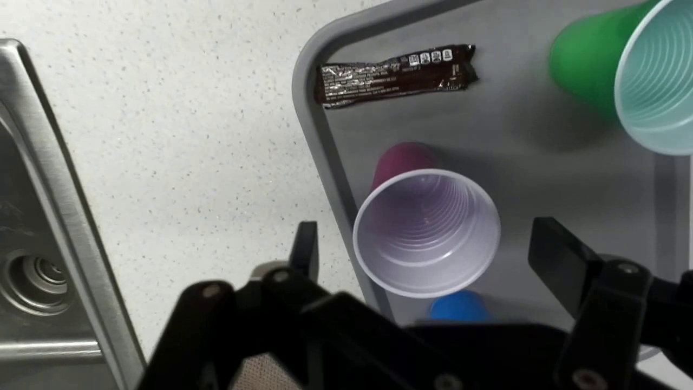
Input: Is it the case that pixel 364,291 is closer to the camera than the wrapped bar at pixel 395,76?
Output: No
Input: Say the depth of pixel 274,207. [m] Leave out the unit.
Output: 0.37
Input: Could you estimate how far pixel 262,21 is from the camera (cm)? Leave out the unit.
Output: 31
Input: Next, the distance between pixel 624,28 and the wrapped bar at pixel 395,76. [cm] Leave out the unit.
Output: 15
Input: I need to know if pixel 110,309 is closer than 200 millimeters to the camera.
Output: No
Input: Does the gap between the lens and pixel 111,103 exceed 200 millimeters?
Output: Yes
